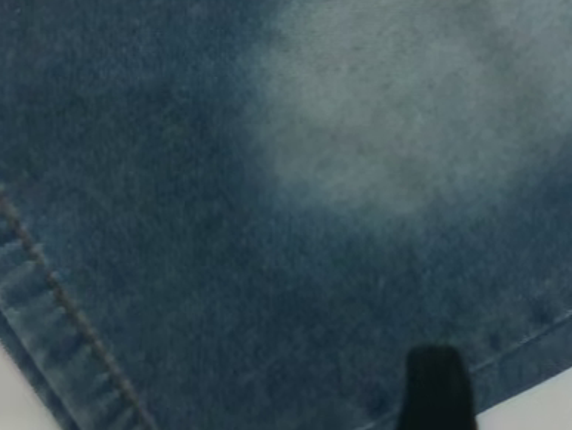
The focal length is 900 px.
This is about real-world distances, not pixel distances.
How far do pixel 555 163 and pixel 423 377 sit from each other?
0.17 m

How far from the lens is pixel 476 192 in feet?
0.87

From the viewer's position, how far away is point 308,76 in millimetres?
252

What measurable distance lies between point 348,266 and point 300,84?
0.178ft

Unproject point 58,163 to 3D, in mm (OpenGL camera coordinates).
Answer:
(-62, 14, -250)

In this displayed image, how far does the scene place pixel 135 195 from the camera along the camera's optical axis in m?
0.25

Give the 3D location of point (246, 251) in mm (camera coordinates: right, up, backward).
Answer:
(-11, -11, -257)

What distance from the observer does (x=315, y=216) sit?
258 millimetres

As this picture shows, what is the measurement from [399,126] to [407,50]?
2.1 cm

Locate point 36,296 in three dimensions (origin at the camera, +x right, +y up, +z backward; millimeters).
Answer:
(-69, -22, -255)

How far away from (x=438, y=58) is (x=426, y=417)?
0.558 feet

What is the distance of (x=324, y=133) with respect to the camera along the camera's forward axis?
0.837 ft

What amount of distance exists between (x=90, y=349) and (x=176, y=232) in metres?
0.04

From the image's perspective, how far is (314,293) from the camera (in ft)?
0.86

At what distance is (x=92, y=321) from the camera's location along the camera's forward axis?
25.6 cm

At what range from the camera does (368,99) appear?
0.26 metres

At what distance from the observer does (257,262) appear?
0.848 feet

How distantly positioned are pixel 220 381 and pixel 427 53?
111 millimetres
